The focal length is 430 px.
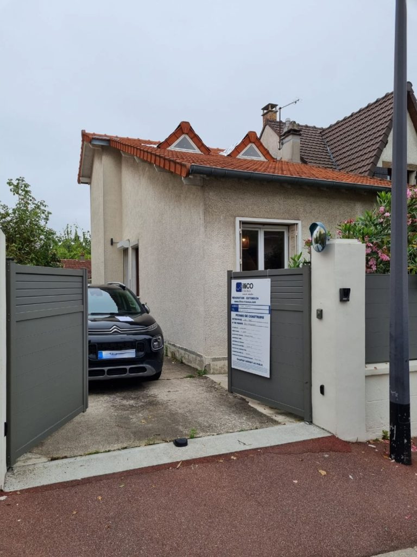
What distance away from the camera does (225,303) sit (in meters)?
7.76

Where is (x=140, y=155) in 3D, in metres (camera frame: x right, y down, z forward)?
(-1.57, -2.86, 9.97)

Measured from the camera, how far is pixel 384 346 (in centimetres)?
499

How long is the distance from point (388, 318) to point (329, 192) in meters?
4.39

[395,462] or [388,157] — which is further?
[388,157]

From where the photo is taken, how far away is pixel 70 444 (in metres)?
4.31

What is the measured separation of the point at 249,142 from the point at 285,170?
13.3 ft

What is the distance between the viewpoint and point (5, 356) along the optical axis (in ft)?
11.5

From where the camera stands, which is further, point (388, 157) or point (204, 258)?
point (388, 157)

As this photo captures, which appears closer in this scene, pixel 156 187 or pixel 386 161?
pixel 156 187

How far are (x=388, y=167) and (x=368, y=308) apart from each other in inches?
399

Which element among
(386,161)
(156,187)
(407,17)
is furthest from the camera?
(386,161)

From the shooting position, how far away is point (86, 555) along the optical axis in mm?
2650

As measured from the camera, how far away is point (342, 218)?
890cm

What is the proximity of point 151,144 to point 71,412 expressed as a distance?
11.3 m

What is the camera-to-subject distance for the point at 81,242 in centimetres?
6050

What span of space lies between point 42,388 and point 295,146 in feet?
40.8

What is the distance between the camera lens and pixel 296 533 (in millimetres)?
2904

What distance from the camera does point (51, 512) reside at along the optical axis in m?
3.10

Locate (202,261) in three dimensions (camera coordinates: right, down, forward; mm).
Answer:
(-103, -298, 7715)

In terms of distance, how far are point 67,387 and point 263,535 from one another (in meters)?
2.80

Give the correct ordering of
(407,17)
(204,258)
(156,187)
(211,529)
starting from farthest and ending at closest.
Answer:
(156,187)
(204,258)
(407,17)
(211,529)

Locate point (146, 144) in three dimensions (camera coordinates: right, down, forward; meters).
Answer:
(-2.02, -4.36, 14.05)
